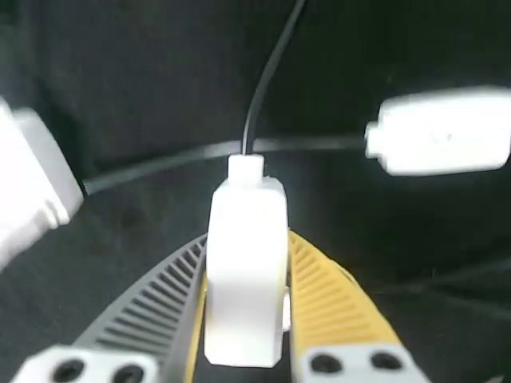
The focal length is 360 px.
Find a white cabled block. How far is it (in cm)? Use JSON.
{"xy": [243, 280], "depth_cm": 10.8}
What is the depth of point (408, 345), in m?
0.215
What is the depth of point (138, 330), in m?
0.083
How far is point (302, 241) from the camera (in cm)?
12.1
